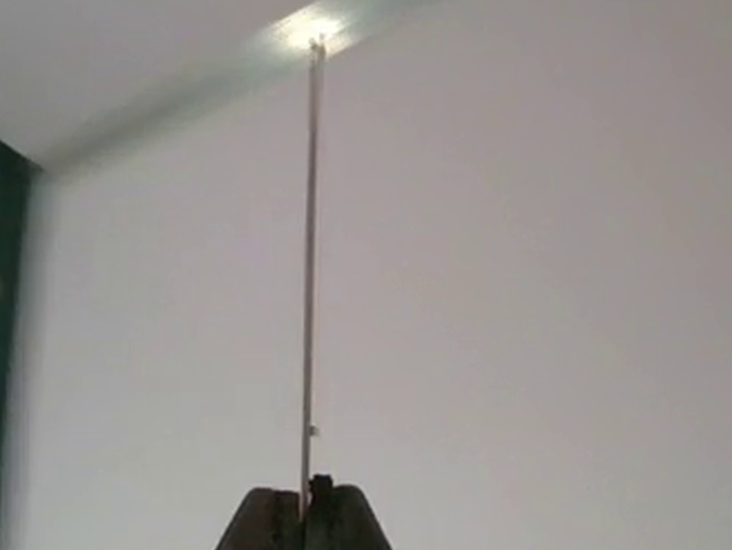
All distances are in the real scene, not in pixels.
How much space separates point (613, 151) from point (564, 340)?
0.520ft

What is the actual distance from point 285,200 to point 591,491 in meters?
0.39

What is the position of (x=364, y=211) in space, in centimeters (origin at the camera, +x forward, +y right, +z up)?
(77.6, -0.2, 5.7)

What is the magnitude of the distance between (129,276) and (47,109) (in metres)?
0.24

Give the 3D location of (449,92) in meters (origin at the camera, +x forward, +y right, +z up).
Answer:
(0.789, 0.075, 0.167)

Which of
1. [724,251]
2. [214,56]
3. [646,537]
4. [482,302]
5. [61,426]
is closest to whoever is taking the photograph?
[646,537]

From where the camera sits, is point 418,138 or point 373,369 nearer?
point 373,369

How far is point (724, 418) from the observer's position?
57.8 cm

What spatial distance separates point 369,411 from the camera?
69.1cm

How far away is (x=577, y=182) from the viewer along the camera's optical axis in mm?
692

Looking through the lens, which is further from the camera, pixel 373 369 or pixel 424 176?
pixel 424 176

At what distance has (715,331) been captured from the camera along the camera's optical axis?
602mm

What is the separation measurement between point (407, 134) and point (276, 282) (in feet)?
0.59

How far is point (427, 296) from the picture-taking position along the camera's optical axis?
28.04 inches

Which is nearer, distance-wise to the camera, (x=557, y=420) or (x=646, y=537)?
(x=646, y=537)

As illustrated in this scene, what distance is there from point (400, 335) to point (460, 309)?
5.3cm

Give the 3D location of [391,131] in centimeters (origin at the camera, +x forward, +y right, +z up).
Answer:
(80.1, 2.3, 13.2)

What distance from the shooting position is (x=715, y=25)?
696 mm

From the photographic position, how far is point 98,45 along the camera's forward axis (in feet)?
2.97

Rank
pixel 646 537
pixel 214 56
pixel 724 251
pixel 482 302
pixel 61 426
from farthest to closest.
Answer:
pixel 214 56
pixel 61 426
pixel 482 302
pixel 724 251
pixel 646 537

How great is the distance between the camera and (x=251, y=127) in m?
0.90

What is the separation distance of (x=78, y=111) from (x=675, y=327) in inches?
27.50

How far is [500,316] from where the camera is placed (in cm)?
67.6
